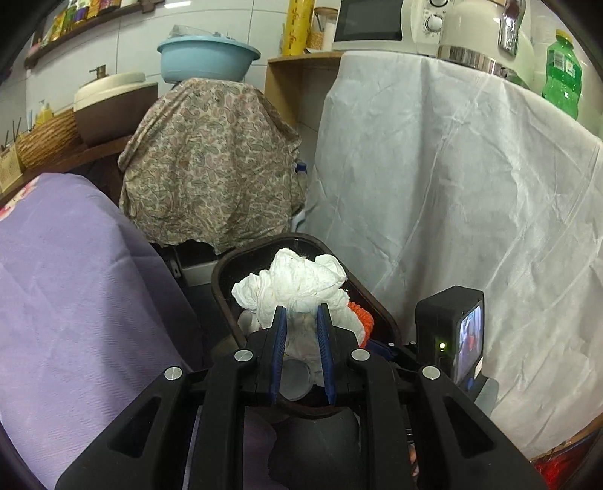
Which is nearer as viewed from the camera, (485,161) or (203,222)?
(485,161)

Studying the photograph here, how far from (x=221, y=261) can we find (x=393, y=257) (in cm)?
29.3

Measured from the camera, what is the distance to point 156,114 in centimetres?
41.9

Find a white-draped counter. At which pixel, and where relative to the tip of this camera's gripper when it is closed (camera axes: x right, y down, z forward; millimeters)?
[452,189], offset (183, -112, 98)

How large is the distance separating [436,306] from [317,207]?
1.432ft

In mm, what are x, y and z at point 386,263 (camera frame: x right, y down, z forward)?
(151, 20, 394)

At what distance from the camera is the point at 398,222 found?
1.156 feet

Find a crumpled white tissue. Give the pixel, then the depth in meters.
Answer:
(294, 287), 0.125 meters

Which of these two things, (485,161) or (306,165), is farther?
(306,165)

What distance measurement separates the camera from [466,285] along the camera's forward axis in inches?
8.66

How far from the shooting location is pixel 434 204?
10.56 inches

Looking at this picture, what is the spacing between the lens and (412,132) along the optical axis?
0.286 meters

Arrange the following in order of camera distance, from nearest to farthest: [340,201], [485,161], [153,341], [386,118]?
[153,341]
[485,161]
[386,118]
[340,201]

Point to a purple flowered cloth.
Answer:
(68,287)

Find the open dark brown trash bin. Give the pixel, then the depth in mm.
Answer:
(222, 271), 364 mm

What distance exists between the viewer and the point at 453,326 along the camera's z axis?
0.333ft

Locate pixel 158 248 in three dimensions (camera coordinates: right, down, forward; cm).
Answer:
(-54.0, -1.6, 74.7)

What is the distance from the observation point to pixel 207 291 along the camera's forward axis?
35.85 inches

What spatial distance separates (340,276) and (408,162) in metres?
0.269

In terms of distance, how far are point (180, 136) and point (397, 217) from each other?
0.546m

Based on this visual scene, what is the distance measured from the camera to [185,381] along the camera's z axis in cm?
6.1
